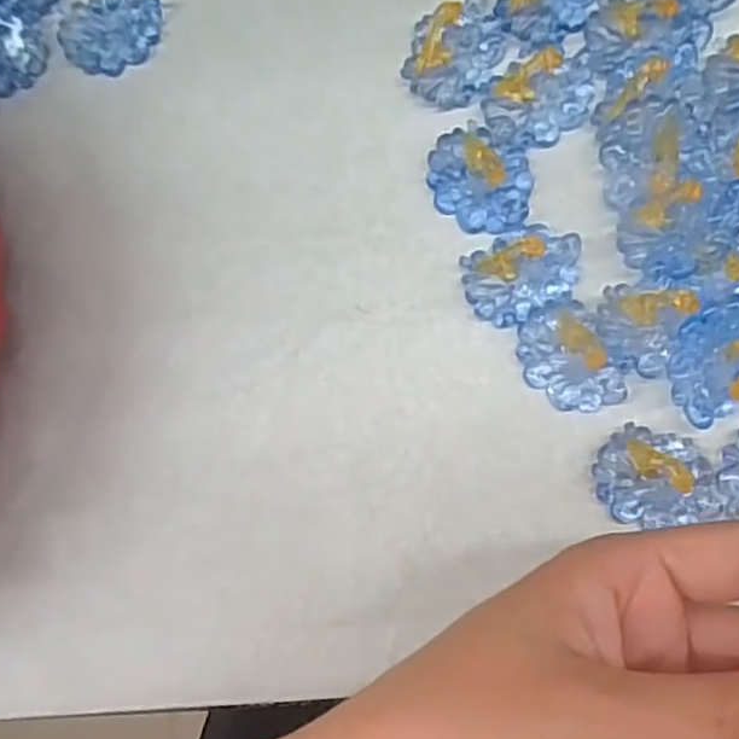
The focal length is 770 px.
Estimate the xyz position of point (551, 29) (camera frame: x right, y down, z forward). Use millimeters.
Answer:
(60, -110, 260)

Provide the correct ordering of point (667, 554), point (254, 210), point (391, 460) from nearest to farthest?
point (667, 554) < point (391, 460) < point (254, 210)

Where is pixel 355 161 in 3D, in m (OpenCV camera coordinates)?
(-0.004, -0.070, 0.274)

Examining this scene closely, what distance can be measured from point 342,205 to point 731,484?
0.16m

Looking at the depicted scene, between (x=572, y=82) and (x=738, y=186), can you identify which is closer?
(x=738, y=186)

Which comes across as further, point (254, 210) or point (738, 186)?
point (254, 210)

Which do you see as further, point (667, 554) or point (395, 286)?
point (395, 286)

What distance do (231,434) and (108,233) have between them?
8.7 centimetres

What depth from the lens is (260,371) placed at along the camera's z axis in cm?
26.8

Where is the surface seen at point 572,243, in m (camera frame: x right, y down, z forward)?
(0.065, -0.039, 0.243)

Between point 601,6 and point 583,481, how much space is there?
0.502 ft

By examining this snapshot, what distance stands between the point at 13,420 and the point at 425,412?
0.478 feet

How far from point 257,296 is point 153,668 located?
12.9 centimetres

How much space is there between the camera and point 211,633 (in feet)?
0.83

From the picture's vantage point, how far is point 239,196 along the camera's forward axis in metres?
0.28

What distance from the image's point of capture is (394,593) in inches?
9.35

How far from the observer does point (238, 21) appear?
0.29 metres

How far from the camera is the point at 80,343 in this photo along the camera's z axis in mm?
286

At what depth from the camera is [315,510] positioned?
0.25 m

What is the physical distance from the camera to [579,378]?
236 millimetres

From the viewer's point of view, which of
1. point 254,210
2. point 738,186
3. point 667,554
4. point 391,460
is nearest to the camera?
point 667,554

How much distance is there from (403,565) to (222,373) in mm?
91

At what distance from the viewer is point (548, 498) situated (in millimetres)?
234
